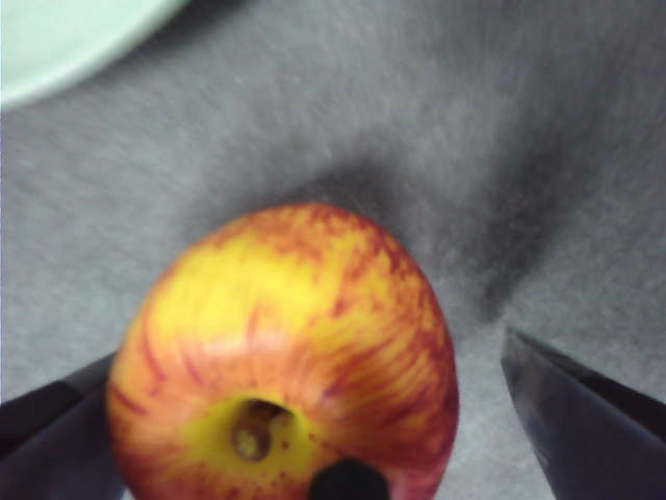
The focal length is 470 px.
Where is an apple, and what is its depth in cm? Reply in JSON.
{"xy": [281, 345], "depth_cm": 7.4}
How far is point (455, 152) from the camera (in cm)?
12.9
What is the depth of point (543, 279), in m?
0.137
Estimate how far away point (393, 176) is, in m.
0.131
